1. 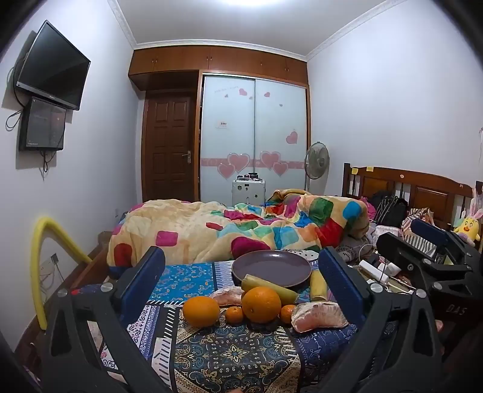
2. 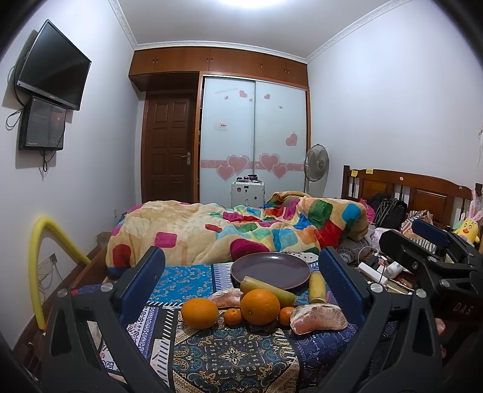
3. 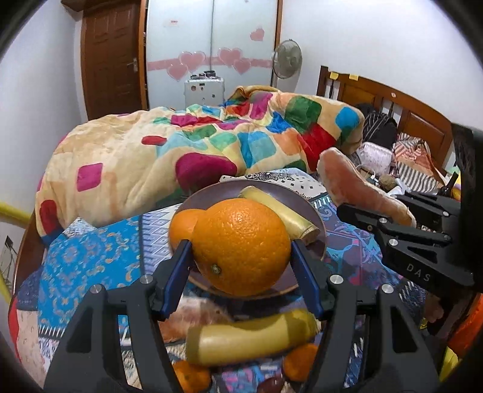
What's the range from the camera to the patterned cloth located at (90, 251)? 0.19 m.
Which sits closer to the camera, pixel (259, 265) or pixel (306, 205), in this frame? Pixel (259, 265).
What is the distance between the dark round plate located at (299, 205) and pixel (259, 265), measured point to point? 0.18 m.
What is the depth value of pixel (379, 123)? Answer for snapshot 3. 0.79 m.
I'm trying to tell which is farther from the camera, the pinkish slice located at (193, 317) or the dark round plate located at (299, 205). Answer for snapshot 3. The dark round plate.
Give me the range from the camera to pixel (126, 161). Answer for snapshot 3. 0.42 m.
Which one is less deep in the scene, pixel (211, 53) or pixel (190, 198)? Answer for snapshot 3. Pixel (190, 198).
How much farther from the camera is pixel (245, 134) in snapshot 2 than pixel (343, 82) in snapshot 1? 0.69 m.
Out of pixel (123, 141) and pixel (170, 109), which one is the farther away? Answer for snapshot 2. Pixel (170, 109).
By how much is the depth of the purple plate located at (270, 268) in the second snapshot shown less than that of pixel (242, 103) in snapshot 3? 0.55 m.
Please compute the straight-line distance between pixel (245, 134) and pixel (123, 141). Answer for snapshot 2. 1.64 m.
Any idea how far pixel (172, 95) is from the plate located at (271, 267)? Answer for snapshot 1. 2.97 m.
